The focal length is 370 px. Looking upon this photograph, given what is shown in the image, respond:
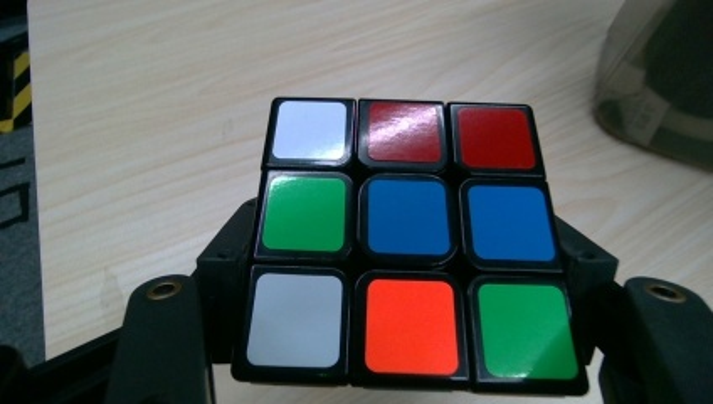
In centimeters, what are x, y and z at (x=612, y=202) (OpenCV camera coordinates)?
(14.9, 0.0, 21.0)

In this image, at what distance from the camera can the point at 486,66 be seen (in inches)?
10.42

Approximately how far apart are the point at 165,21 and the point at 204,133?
0.126 metres

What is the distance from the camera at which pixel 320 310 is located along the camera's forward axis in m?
0.068

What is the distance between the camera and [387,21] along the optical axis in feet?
0.950

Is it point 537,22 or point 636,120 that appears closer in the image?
point 636,120

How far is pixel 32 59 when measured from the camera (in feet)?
0.867

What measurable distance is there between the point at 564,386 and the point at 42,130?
0.302 meters

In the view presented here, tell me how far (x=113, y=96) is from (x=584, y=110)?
1.049 feet

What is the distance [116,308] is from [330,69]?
19.6 cm

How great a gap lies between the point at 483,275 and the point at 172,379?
55 millimetres

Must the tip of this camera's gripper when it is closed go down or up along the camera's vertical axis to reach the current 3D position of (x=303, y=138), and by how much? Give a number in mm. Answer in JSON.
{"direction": "up", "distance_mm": 22}

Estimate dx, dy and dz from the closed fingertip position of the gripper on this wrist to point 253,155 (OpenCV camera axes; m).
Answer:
(-0.073, -0.036, 0.110)

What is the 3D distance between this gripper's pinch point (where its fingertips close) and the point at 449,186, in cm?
3.7

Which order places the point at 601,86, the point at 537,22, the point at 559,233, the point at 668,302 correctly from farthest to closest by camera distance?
1. the point at 537,22
2. the point at 601,86
3. the point at 559,233
4. the point at 668,302

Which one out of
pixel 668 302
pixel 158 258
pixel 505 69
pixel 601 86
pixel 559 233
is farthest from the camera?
pixel 505 69

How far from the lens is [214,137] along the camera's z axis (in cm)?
23.0

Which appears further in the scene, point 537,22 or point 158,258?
point 537,22

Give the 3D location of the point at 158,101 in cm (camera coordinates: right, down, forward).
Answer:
(-13.3, -6.8, 24.5)

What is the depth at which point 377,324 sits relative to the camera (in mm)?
66

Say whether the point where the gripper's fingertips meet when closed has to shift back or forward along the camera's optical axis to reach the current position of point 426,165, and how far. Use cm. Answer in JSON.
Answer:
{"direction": "back", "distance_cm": 3.3}

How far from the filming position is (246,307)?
0.225 ft

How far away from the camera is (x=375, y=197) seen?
0.252 ft

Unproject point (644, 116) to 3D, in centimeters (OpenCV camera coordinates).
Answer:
(16.8, -5.0, 21.1)

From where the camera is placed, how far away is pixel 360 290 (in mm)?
69

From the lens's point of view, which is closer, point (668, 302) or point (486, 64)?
point (668, 302)

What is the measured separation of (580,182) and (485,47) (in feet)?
0.412
